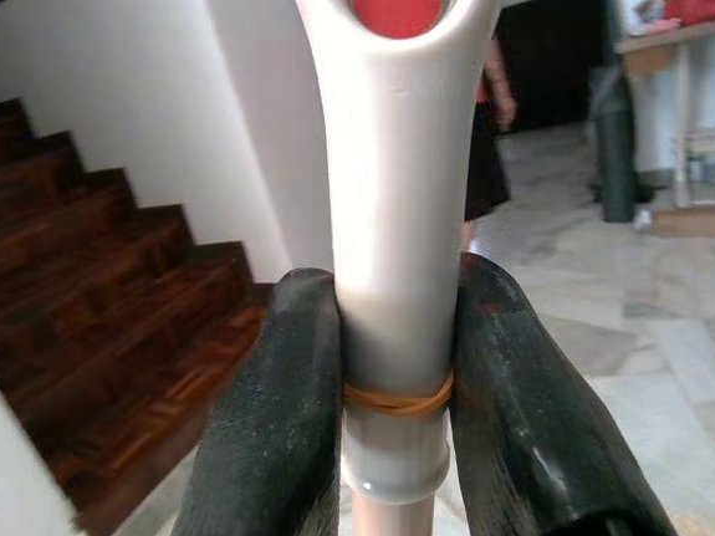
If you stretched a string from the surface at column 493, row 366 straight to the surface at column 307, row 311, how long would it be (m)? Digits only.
0.029
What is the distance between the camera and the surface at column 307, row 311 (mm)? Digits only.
80
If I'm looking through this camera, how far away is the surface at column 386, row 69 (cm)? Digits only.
6.2
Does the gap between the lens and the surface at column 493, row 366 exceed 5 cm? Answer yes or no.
yes
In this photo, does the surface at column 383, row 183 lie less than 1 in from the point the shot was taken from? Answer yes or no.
no
